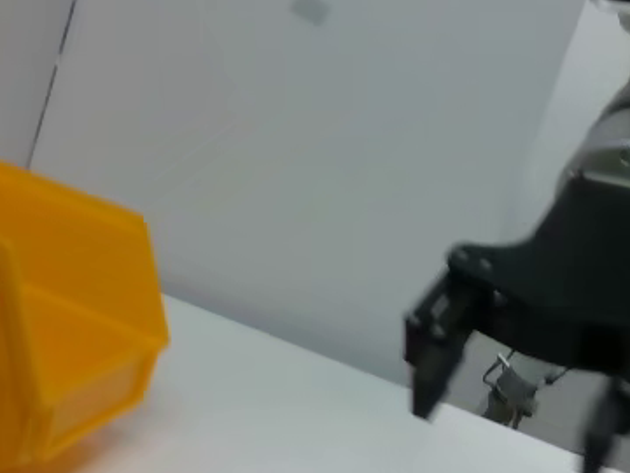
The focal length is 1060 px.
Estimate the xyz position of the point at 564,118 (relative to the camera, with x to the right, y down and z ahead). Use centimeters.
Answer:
(58.5, -28.0, 255.7)

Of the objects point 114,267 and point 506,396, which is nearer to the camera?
point 114,267

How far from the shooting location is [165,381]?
2.267 feet

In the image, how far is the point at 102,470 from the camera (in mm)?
542

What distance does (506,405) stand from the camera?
88.27 inches

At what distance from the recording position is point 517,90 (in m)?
0.857

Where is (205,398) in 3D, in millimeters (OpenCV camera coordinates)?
(-70, 104, 683)

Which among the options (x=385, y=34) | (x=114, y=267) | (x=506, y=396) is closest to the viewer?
(x=114, y=267)

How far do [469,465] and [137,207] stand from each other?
0.362m

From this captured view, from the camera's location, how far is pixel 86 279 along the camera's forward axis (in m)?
0.574

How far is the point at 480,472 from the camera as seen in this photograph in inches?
28.46

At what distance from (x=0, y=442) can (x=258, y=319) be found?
1.529 feet

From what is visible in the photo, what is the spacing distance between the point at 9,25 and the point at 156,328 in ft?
1.136

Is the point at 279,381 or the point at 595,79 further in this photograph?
the point at 595,79

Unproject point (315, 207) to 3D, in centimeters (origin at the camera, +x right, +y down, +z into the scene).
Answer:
(0.1, -2.4, 89.2)

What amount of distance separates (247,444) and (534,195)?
205.0 cm

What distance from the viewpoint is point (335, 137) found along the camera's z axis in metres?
0.881

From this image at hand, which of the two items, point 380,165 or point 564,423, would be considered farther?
point 564,423

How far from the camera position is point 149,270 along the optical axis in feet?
1.869

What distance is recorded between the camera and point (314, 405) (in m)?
0.738

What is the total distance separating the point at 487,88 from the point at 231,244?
24.7cm

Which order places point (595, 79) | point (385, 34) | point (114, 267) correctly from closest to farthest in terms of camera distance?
point (114, 267)
point (385, 34)
point (595, 79)

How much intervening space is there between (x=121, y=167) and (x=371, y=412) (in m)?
0.312
